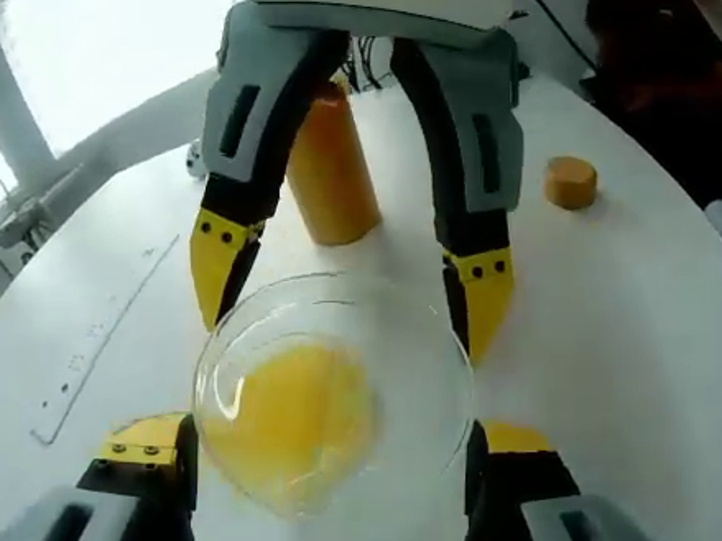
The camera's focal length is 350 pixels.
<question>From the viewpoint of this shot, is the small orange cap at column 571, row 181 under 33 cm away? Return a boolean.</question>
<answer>true</answer>
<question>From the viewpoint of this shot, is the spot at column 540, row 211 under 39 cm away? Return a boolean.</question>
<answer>true</answer>
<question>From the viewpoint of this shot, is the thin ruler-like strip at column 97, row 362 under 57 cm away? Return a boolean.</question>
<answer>true</answer>
